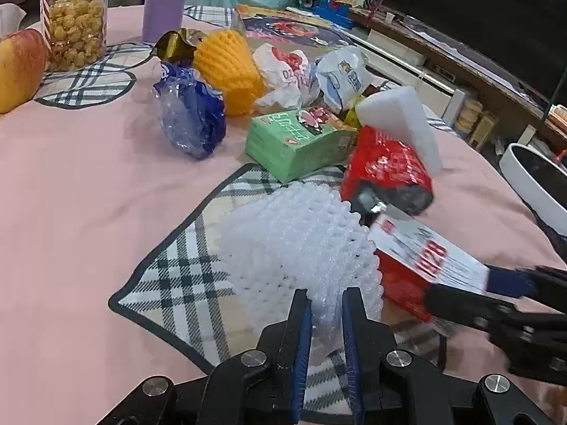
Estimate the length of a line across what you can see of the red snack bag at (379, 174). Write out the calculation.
Actual span ≈ 6.3 cm
Endpoints: (349, 164), (432, 192)
Apparent span = √((432 - 349)² + (192 - 164)²) = 88 px
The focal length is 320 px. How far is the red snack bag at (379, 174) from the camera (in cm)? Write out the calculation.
Depth = focal length · actual span / apparent span = 320 · 6.3 / 88 = 22.9 cm
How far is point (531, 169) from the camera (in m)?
0.457
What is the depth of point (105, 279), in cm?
14.2
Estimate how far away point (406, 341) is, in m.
0.174
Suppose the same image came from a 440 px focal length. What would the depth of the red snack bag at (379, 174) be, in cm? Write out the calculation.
Depth = focal length · actual span / apparent span = 440 · 6.3 / 88 = 31.5 cm
